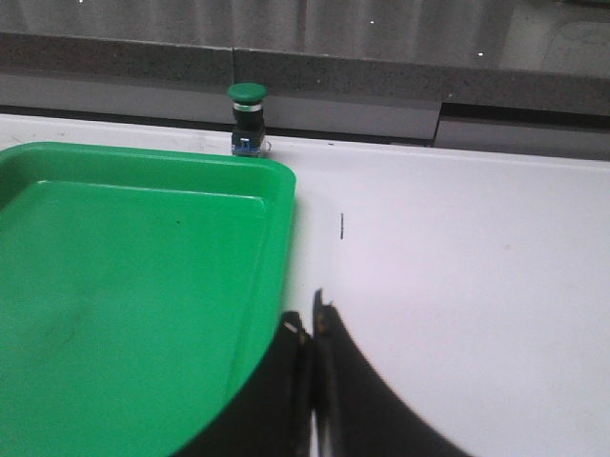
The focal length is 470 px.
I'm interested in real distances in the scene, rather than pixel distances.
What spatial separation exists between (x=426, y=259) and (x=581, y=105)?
0.856 feet

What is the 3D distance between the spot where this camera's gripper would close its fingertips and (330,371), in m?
0.033

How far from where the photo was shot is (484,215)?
1.371ft

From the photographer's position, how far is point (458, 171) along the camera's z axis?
48.2cm

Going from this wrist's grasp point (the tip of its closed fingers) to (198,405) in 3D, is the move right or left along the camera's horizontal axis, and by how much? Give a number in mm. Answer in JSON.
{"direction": "left", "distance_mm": 58}

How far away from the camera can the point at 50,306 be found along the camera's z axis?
303mm

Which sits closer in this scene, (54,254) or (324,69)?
(54,254)

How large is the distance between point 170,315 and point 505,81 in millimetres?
387

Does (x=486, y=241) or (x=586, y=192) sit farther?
(x=586, y=192)

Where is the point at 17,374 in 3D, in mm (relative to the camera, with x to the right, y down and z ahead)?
(-157, 87, 261)

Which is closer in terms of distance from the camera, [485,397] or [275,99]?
[485,397]

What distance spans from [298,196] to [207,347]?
0.605 ft

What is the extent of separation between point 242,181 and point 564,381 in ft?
0.920

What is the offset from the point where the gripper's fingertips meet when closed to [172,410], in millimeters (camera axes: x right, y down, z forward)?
(-72, 70, 133)

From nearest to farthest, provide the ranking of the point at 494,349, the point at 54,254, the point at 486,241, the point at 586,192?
the point at 494,349
the point at 54,254
the point at 486,241
the point at 586,192

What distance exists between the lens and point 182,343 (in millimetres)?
285

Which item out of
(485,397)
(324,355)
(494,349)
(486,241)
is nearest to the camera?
(324,355)

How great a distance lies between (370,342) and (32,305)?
0.710 feet

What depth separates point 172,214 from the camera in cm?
39.2

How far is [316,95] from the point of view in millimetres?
503

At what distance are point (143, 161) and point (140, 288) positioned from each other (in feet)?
0.454

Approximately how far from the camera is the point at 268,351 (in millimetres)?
91

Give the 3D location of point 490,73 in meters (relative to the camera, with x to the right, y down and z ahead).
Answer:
(0.186, -0.142, 0.468)

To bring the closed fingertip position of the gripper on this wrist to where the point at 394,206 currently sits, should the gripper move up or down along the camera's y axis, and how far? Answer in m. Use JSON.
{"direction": "up", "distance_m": 0.042}

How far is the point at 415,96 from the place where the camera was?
0.489 m

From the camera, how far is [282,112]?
52.8cm

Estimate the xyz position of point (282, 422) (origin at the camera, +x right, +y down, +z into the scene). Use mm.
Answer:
(-3, 30, 69)
